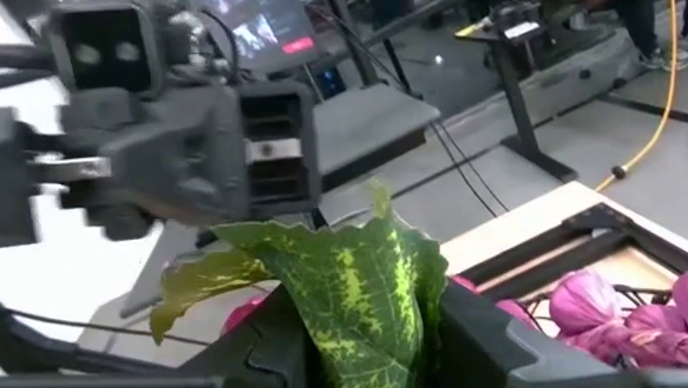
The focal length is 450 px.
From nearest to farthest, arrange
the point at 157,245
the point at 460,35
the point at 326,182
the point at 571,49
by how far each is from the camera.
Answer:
the point at 326,182
the point at 157,245
the point at 460,35
the point at 571,49

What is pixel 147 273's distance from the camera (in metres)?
1.022

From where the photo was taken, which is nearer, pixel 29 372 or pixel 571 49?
pixel 29 372

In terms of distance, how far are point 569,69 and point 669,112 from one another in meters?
1.057

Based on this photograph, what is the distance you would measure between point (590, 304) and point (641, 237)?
26.5cm

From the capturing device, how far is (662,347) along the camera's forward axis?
28.8 cm

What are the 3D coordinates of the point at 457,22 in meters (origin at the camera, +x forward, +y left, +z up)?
(3.463, -0.864, 1.306)

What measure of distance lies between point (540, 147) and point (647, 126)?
526mm

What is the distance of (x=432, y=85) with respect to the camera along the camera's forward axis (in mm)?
3616

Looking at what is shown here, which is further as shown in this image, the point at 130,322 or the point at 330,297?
the point at 130,322

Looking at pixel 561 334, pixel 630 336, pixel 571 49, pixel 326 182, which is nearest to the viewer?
pixel 630 336

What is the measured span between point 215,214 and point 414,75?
11.725 feet

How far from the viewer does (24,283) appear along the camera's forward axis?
2415 millimetres

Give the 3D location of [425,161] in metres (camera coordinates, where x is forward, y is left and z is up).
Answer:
(3.270, -0.588, 0.235)

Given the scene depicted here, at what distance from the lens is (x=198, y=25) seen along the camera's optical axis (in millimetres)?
230

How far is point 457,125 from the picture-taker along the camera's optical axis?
11.580ft

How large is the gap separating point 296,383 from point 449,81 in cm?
376.0

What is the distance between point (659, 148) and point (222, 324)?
88.99 inches

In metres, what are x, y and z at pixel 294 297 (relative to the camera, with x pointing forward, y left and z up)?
(0.077, 0.009, -0.018)

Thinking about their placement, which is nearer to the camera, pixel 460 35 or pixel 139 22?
pixel 139 22

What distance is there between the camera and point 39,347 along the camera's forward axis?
50.8cm

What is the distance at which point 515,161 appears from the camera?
269.4cm

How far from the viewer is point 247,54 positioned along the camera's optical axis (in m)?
1.048
